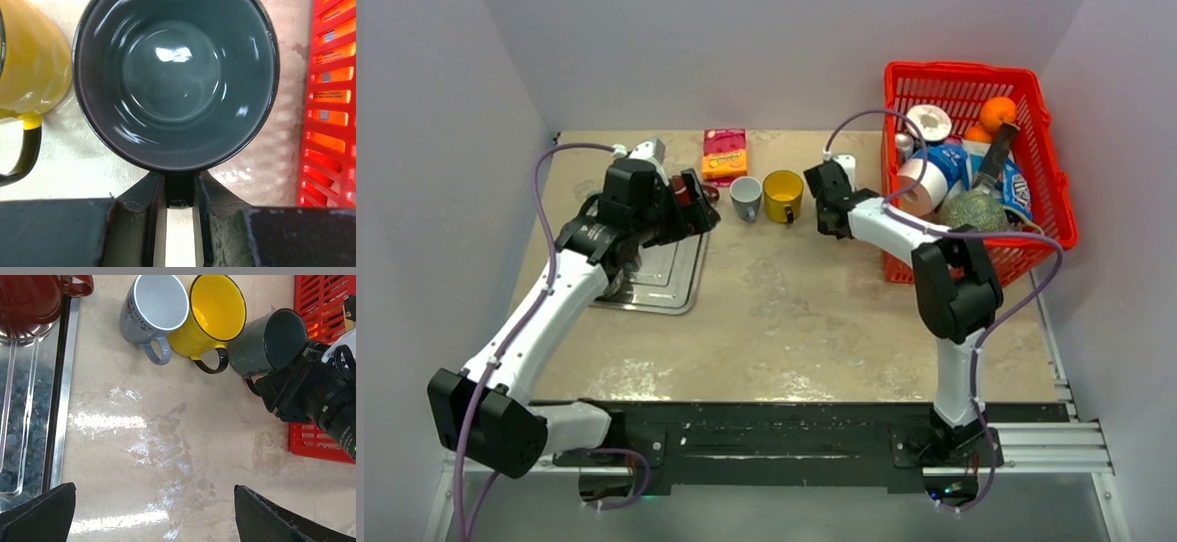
Q: Question for the scene: gripper goes 38 centimetres ahead in its facing direction — is the red mug at pixel (6, 299) still beyond it?
A: Nope
Q: Along the gripper's pointing direction, how far is the fingertip plane from the yellow mug at pixel (217, 310)?
A: That'd be 32 centimetres.
Q: How far apart sideways are the gripper tips and the dark mug at pixel (266, 341), and in what direction?
A: 14 centimetres right or so.
Q: How far apart are the fingertips and the grey mug at pixel (157, 307)?
A: roughly 25 centimetres
Q: Tell me how much farther the gripper must advance to line up with the dark mug at pixel (266, 341).
A: 27 centimetres forward.
Q: What is the lateral distance, with direction, from the gripper tips to the yellow mug at pixel (217, 310)?
A: 8 centimetres right, approximately.
